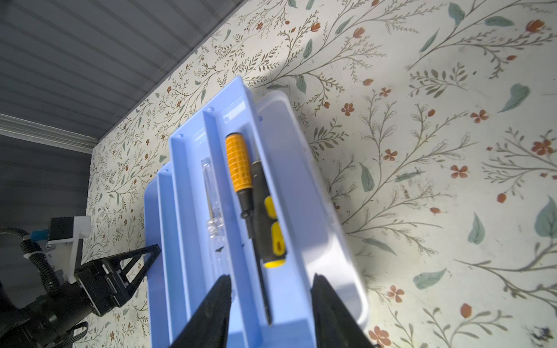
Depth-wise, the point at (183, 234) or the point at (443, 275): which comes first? The closer one is the point at (443, 275).
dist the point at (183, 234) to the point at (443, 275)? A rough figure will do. Best guess: 11 in.
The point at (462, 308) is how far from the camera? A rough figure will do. Its depth is about 8 in.
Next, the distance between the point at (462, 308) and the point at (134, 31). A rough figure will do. Roughly 29 in.
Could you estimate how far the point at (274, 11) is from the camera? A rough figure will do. The depth is 15 in.
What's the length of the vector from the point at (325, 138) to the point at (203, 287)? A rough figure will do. About 10 in.
